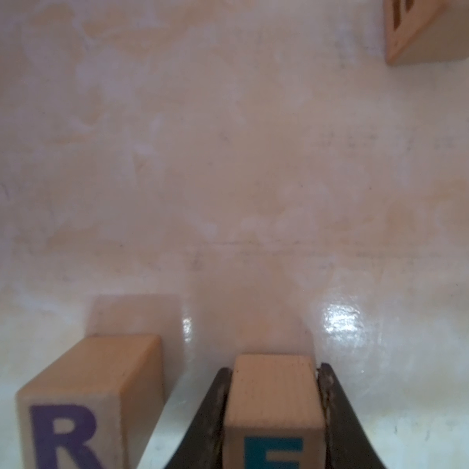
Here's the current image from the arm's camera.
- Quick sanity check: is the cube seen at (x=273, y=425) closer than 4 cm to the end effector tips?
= Yes.
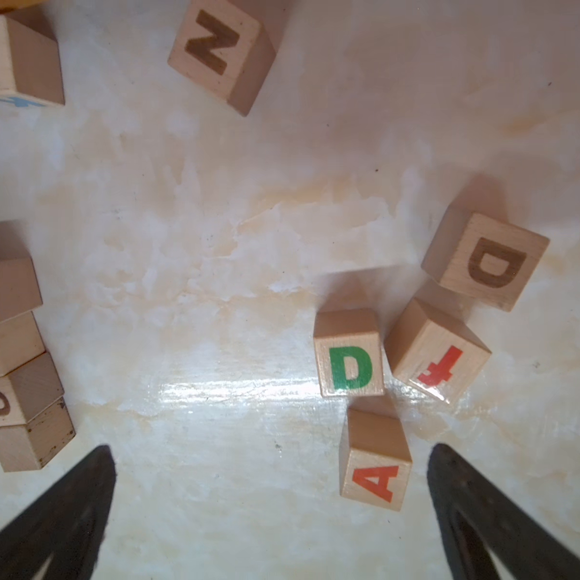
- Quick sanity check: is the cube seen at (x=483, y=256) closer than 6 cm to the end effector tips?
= No.
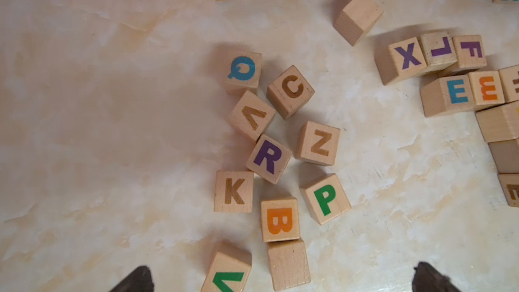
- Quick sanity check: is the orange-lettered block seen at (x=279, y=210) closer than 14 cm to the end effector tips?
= Yes.
